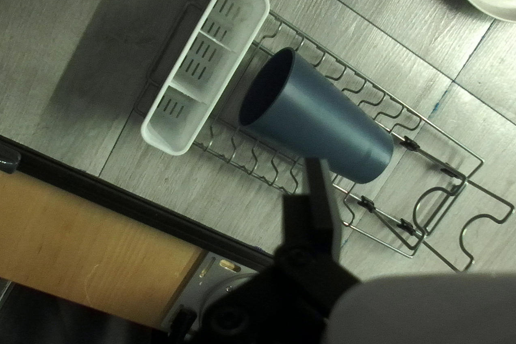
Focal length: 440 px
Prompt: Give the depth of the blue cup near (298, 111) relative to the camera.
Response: Approximately 387 mm

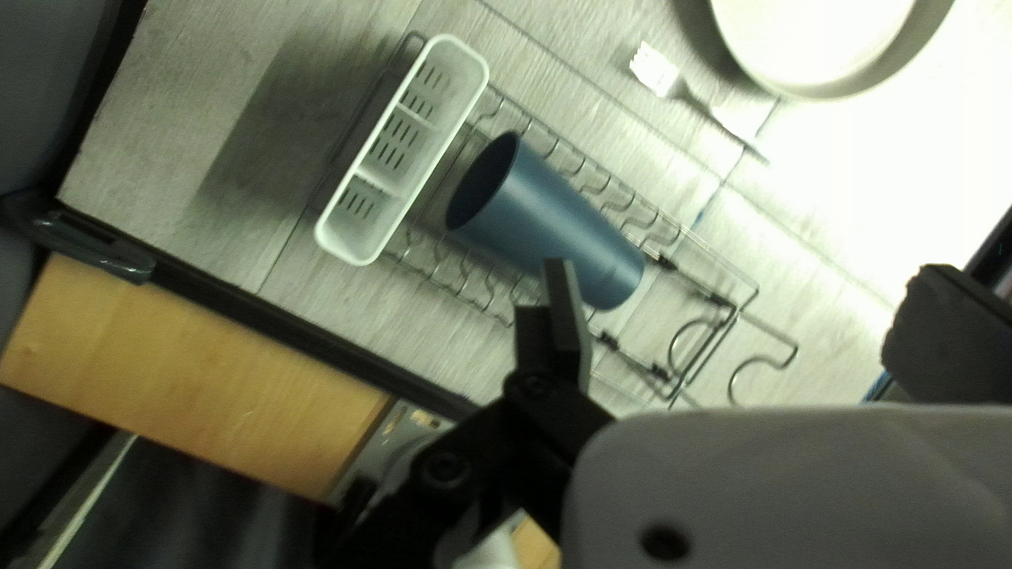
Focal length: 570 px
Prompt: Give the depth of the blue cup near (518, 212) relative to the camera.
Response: Approximately 393 mm

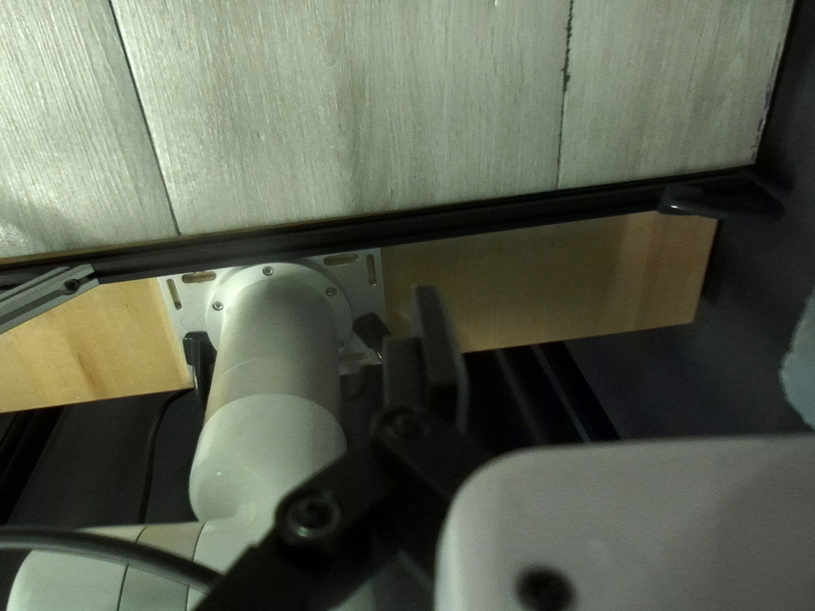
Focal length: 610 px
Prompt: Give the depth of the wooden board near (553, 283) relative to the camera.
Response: Approximately 540 mm

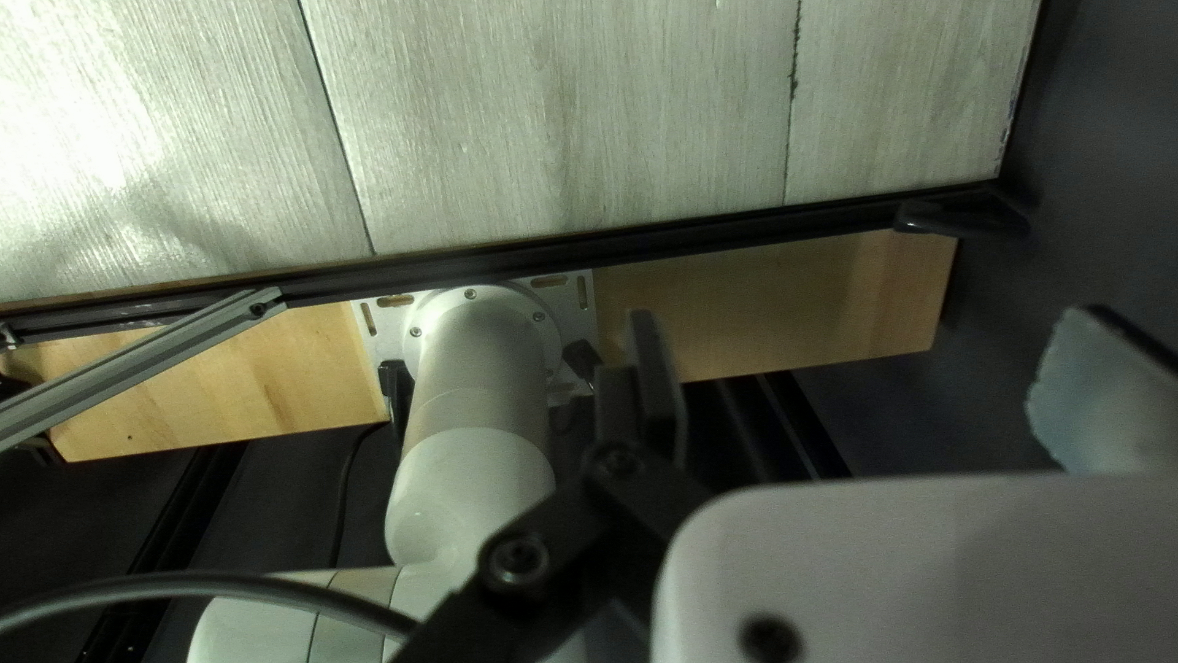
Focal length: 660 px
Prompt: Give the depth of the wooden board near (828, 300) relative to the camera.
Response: Approximately 539 mm

